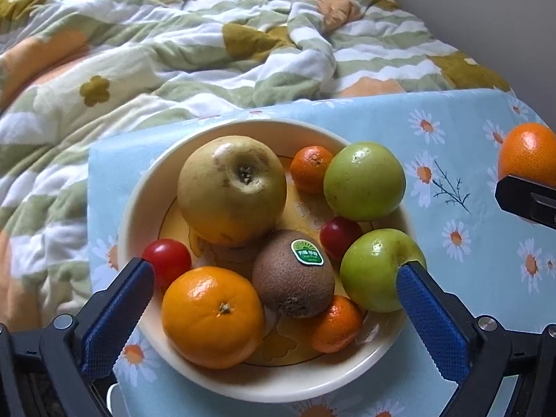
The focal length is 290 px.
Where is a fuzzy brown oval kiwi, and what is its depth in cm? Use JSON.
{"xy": [293, 273], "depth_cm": 14.6}
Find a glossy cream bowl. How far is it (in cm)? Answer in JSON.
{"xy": [278, 383], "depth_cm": 13.6}
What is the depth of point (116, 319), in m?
0.075
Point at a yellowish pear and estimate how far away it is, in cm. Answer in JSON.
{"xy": [231, 190], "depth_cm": 15.6}
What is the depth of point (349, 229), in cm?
18.9
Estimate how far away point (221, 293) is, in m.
0.135
